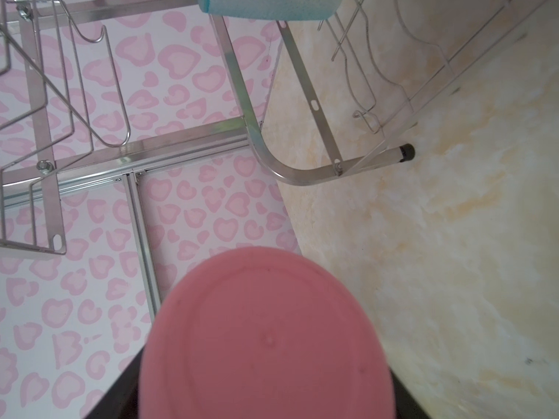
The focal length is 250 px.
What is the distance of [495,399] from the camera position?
255 mm

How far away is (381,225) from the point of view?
0.336 metres

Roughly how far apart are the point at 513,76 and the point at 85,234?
2.646ft

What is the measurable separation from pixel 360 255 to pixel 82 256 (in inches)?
26.38

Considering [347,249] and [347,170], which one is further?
[347,249]

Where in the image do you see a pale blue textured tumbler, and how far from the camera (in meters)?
[267,0], 0.197 meters

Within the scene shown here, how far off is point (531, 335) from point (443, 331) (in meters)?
0.086

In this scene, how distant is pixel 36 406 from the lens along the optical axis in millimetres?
506

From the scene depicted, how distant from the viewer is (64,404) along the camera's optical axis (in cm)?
52.0

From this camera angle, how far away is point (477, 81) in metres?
0.196

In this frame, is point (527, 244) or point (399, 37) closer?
point (527, 244)

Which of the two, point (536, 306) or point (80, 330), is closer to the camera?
point (536, 306)

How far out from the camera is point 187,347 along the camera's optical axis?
0.058 meters

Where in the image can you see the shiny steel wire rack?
[256, 139]

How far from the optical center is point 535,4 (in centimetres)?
16.1

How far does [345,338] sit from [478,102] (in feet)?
0.699

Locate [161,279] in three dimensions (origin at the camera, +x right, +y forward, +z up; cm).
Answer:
(-31.8, 63.1, -17.5)

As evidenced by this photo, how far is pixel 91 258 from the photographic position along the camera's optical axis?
0.596 metres

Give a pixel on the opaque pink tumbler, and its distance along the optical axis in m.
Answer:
[263, 349], 0.060 m

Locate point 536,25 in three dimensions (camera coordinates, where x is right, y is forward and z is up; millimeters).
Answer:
(148, 162, 101)
